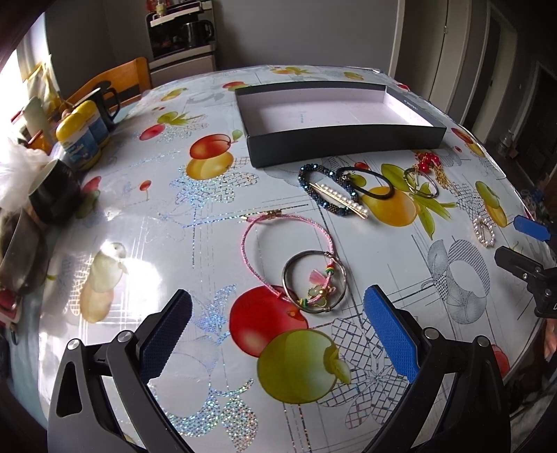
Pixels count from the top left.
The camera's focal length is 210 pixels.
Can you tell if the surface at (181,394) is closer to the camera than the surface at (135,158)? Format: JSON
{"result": true}
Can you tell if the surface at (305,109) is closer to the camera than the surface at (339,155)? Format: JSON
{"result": false}
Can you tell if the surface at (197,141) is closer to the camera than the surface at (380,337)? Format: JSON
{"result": false}
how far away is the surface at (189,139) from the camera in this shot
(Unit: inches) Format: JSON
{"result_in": 10.8}
